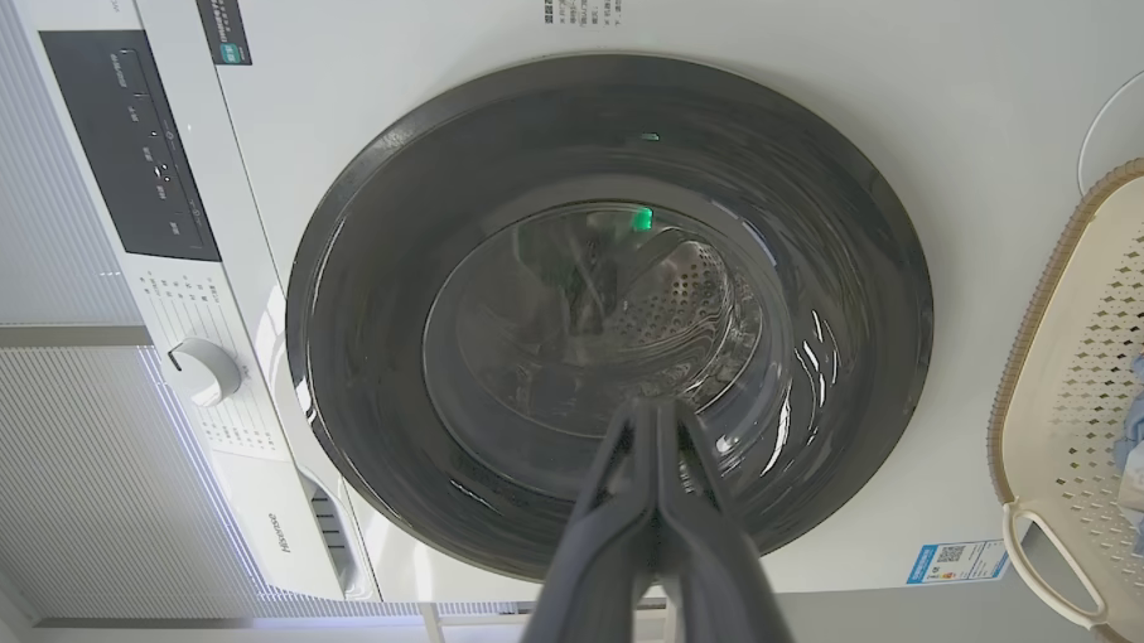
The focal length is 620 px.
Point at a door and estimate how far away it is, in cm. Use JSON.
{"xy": [612, 127], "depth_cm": 35.3}
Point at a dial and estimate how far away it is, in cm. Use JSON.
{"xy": [198, 370], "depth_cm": 44.8}
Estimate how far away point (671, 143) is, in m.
0.362
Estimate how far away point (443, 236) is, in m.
0.402
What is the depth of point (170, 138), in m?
0.374
